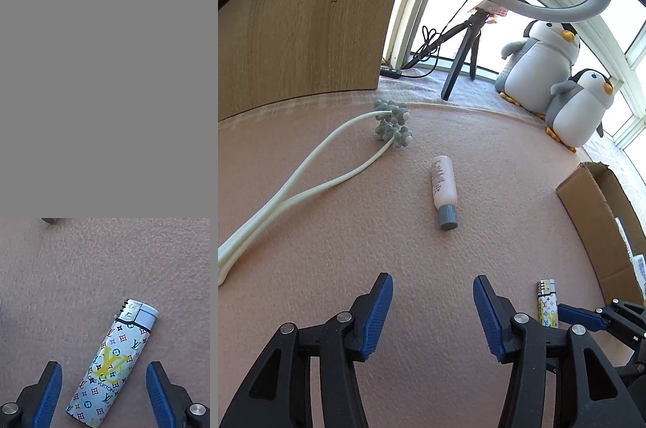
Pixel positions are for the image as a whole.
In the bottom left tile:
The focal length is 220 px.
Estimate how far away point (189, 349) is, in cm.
12.6
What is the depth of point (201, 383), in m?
0.118
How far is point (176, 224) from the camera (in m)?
0.154
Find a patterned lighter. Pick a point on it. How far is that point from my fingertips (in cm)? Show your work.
Where the fingertips would meet: pixel (105, 370), depth ≈ 12.9 cm
Patterned lighter: pixel (114, 366), depth ≈ 12.5 cm
Forward = object depth − fingertip depth = 12.5 − 12.9 = -0.4 cm
Right of the fingertips ≈ 0.6 cm
Down from the fingertips ≈ -0.4 cm
Distance = √(forward² + right² + down²) = √((-0.4)² + 0.6² + (-0.4)²) = 0.8 cm
